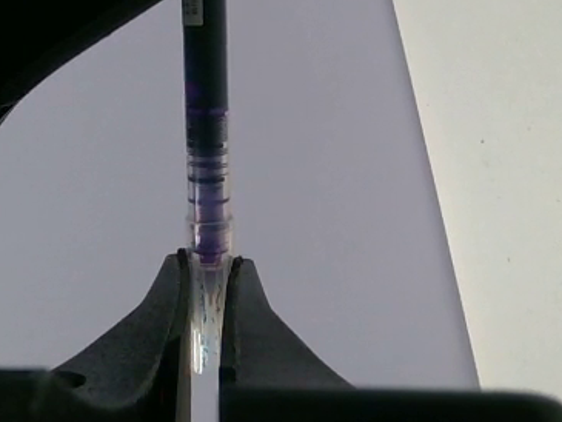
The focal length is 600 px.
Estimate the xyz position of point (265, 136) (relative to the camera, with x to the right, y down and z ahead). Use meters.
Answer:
(-0.018, -0.082, 0.661)

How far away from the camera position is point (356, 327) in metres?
0.67

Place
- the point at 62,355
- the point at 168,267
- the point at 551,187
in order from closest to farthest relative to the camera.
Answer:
the point at 168,267 < the point at 551,187 < the point at 62,355

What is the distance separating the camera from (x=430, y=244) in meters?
0.68

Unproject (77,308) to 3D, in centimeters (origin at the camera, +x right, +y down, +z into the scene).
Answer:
(-22.0, 10.6, 64.0)

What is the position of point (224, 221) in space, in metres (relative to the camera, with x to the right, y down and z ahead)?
(-0.013, 0.002, 0.138)

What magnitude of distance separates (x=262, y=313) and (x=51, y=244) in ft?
1.93

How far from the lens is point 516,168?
465 millimetres

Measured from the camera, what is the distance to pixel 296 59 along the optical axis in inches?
26.19

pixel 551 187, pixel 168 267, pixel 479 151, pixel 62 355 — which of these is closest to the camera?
pixel 168 267

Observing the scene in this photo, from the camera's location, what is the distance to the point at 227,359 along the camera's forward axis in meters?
0.08

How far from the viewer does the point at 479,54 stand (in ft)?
1.58

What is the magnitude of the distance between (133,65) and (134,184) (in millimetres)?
131

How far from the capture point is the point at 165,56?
65.3cm

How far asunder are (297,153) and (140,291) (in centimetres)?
22.8

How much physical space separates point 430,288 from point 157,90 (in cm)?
37.0

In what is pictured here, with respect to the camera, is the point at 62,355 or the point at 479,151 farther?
the point at 62,355

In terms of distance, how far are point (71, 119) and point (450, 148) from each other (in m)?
0.40

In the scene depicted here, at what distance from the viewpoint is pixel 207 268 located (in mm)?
129

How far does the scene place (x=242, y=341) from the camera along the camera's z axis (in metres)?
0.09

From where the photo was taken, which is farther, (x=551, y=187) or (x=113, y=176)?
(x=113, y=176)

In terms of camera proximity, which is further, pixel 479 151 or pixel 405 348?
pixel 405 348

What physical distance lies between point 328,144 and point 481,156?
186 mm
